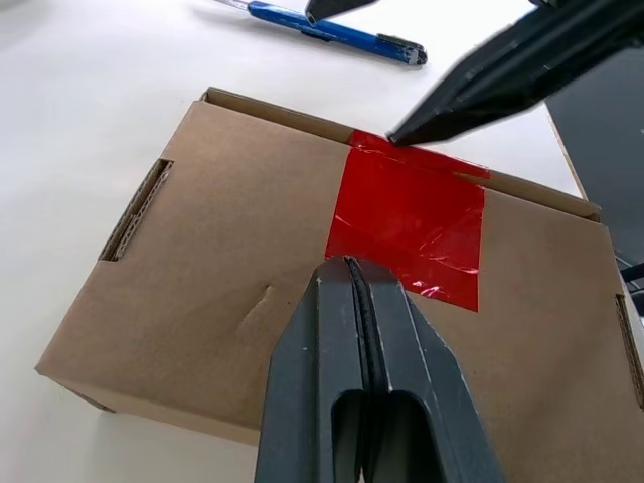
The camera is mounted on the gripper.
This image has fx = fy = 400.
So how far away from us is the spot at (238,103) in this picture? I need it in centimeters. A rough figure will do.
14 cm.
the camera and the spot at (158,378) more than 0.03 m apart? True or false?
True.
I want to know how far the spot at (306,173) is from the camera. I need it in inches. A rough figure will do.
5 in.
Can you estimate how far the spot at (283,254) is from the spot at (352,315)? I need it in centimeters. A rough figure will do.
4 cm.
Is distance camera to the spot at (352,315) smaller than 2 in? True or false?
False.
